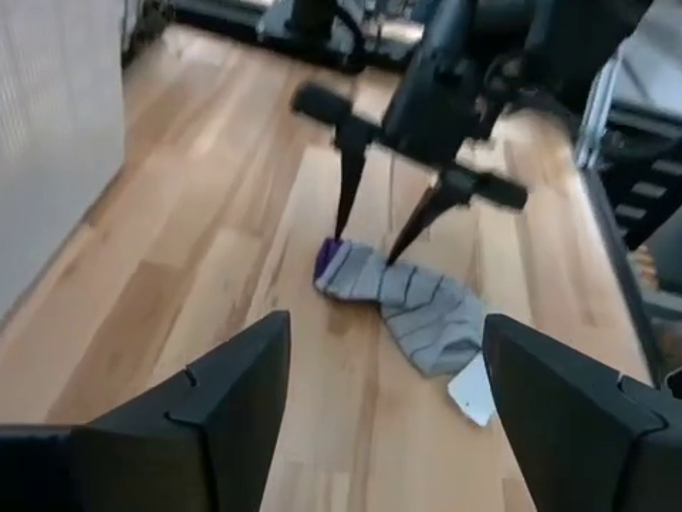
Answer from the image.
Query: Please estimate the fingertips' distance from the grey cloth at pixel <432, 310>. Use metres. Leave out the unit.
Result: 0.239
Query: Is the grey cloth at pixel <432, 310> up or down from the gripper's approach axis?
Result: down
